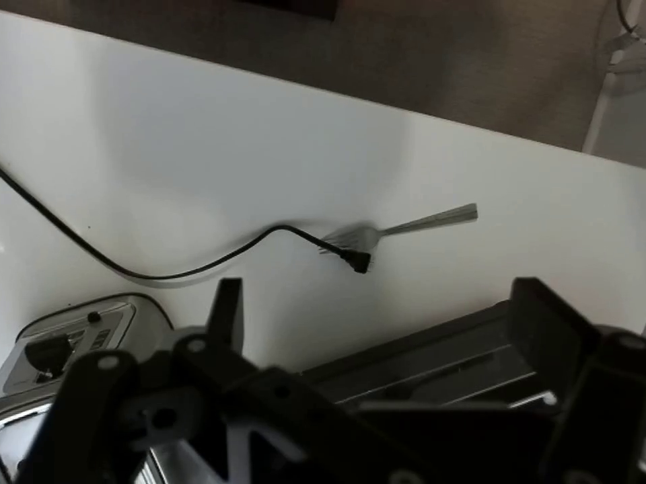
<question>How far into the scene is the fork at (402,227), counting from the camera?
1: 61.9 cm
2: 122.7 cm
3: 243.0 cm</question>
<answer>1</answer>
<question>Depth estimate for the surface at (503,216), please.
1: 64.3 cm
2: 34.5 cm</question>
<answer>1</answer>
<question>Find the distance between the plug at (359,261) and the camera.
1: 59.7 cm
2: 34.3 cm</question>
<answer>1</answer>
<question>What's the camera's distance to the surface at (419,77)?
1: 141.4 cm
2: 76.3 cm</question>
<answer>1</answer>
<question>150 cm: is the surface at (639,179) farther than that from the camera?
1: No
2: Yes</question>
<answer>1</answer>
